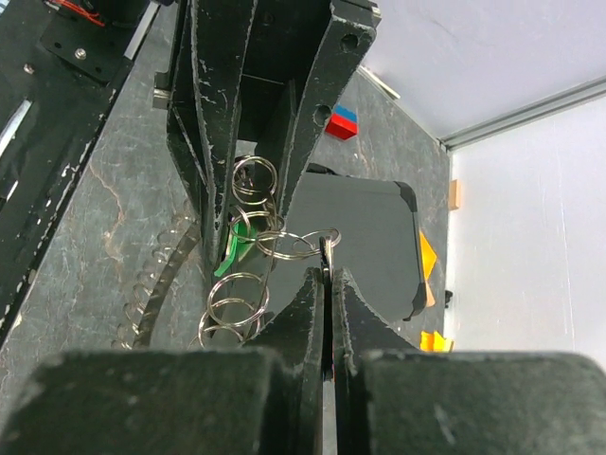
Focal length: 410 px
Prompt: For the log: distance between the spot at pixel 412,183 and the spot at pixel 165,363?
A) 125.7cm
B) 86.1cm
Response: B

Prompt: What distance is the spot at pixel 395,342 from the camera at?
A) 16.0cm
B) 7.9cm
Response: B

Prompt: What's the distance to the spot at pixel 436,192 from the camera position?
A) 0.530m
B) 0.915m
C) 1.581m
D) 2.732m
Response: B

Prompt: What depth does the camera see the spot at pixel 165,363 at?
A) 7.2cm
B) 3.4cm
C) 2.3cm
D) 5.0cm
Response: B

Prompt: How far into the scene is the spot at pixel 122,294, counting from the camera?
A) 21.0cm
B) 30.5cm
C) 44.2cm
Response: C

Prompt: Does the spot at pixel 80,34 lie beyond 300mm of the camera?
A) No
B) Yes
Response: B

